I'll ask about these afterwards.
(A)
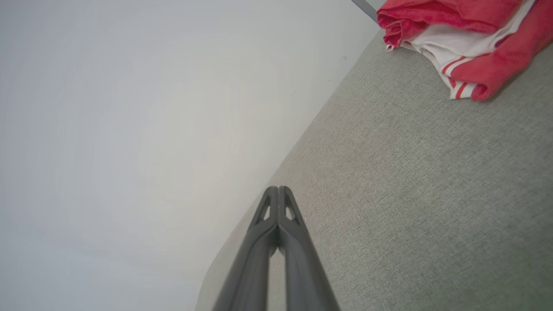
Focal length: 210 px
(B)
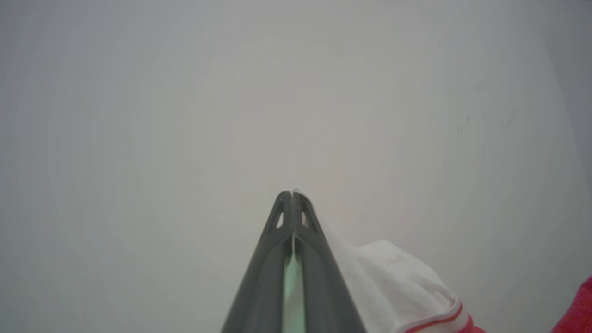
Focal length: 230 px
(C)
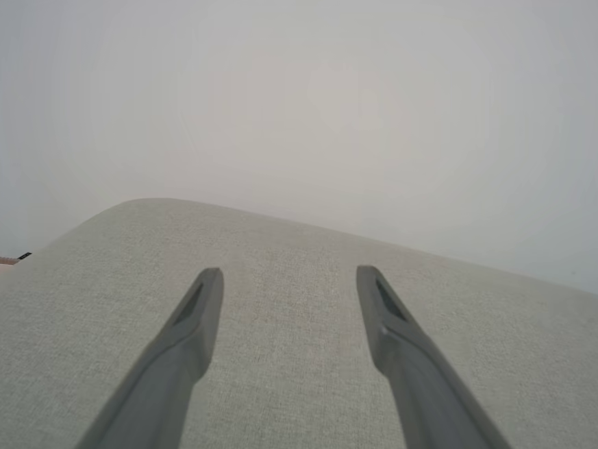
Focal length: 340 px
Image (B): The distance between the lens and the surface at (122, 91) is 0.228 m.
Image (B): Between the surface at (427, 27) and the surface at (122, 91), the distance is 0.377 m.
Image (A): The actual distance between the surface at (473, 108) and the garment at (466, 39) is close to 0.076 m.
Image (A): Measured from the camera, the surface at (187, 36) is 0.505 m away.
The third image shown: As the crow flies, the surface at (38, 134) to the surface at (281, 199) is 0.543 m.
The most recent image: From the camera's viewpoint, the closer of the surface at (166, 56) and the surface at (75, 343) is the surface at (75, 343).
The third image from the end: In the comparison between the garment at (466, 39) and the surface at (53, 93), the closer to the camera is the garment at (466, 39).
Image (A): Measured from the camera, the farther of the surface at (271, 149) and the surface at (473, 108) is the surface at (271, 149).
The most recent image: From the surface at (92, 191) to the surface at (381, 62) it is 0.666 m.
